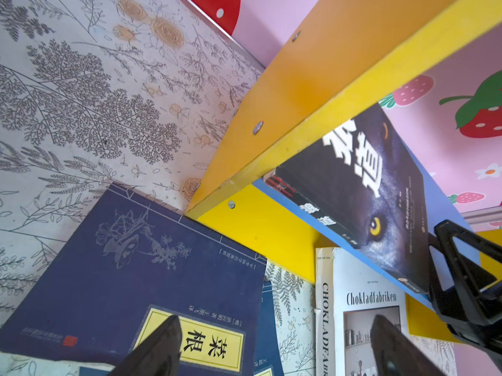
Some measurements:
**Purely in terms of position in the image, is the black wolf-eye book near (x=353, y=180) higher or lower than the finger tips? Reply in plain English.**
The black wolf-eye book near (x=353, y=180) is higher in the image.

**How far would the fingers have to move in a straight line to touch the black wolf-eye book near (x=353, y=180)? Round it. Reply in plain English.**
The black wolf-eye book near (x=353, y=180) lies roughly 13 centimeters from the fingertips.

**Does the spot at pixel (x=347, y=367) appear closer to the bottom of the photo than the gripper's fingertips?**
Yes.

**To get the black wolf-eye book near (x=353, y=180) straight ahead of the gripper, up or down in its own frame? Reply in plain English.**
In gripper coordinates, the vertical direction toward the black wolf-eye book near (x=353, y=180) is up.

